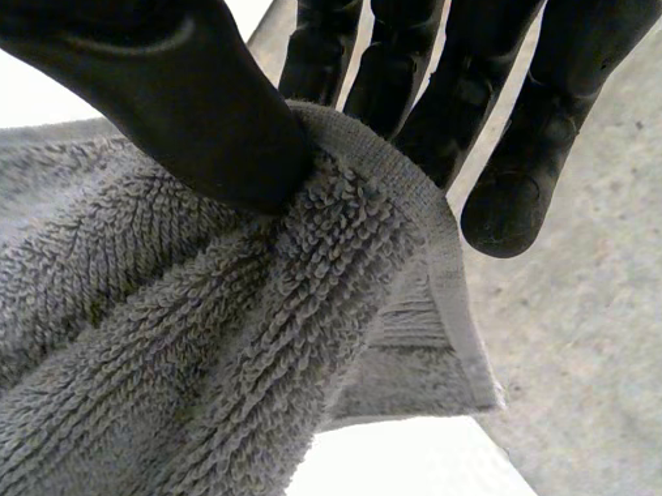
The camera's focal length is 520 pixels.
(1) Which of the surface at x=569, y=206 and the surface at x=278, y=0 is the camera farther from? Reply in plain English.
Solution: Checking the surface at x=569, y=206 against the surface at x=278, y=0, the farther from the camera turns out to be the surface at x=278, y=0.
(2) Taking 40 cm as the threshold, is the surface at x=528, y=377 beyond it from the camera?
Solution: Yes.
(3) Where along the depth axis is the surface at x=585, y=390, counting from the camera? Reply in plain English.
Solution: In this image, the depth of the surface at x=585, y=390 is roughly 64.6 cm.
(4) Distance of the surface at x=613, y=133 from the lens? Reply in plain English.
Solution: Seen from the camera, the surface at x=613, y=133 lies at a depth of 64.4 cm.
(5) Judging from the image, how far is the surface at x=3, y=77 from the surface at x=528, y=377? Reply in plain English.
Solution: Straight-line distance, the surface at x=3, y=77 to the surface at x=528, y=377: 79.0 cm.
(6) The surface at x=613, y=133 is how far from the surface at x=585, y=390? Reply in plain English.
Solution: The surface at x=585, y=390 and the surface at x=613, y=133 sit about 32.9 cm from each other.
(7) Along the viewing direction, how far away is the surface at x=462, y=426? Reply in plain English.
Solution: The surface at x=462, y=426 appears at a camera distance of 68.9 cm.
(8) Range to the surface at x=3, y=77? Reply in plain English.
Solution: From where the picture was taken, the surface at x=3, y=77 is about 65.9 cm away.
